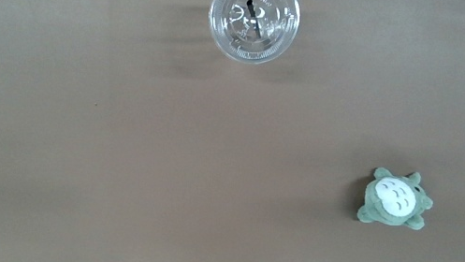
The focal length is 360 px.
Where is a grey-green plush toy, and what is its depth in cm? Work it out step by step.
Location: (398, 200)
Edges: (392, 225), (399, 177)
Size in pixels = √((399 - 392)² + (225 - 177)²) = 49 px
Physical size ≈ 7.4 cm
Depth = focal length · physical size / size in pixels = 360 · 7.4 / 49 = 54.4 cm
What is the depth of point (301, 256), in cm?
63.1
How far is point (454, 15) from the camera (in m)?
0.52
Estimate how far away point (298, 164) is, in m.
0.59
